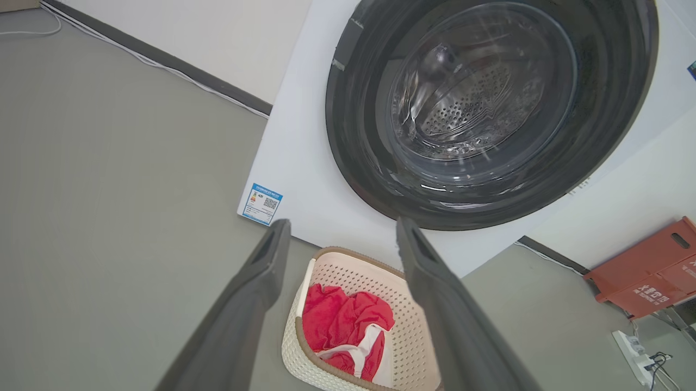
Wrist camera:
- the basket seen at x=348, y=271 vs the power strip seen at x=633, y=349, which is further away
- The power strip is further.
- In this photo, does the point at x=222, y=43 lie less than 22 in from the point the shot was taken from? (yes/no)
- No.
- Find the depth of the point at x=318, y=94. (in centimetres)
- Depth: 47 cm.
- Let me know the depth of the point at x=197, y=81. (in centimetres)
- Its depth is about 110 cm.
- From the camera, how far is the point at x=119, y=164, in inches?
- Somewhere near 26 in.
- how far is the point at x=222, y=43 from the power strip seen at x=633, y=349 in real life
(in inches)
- Straight line: 90 in.
